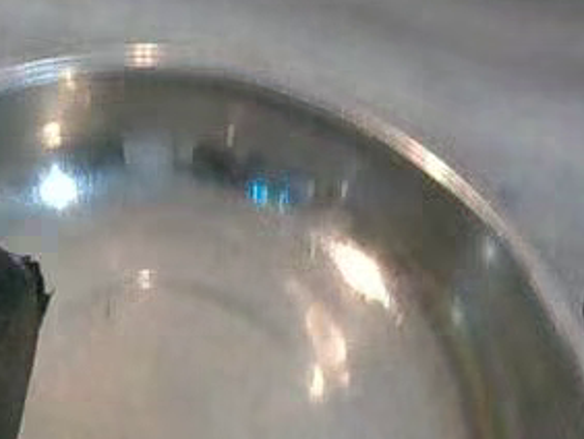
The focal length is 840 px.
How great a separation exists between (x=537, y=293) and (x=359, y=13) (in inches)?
4.73

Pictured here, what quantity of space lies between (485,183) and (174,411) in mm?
111

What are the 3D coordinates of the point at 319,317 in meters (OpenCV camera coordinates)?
(0.006, 0.022, 0.188)

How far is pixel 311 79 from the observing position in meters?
0.241

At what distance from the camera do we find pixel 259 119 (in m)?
0.201

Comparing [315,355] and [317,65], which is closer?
[315,355]

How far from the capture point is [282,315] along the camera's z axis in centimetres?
18.6

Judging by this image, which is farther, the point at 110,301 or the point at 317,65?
the point at 317,65

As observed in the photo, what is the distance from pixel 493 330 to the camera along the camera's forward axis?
7.40 inches

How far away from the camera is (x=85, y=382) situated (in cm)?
16.1

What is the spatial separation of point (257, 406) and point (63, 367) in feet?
0.130

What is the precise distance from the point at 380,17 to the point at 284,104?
0.274 ft

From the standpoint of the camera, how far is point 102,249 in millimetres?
183

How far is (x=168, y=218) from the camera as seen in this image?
0.192m

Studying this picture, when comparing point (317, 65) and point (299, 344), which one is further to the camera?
point (317, 65)

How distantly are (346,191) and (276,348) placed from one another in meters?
0.044

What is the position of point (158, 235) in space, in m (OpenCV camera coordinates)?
(-0.030, 0.004, 0.189)

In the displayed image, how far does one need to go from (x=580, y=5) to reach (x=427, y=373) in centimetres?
17.7

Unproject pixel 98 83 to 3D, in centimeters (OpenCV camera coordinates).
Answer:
(-4.4, -3.1, 18.8)

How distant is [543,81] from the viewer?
26.9 centimetres

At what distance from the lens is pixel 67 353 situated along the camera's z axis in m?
0.165
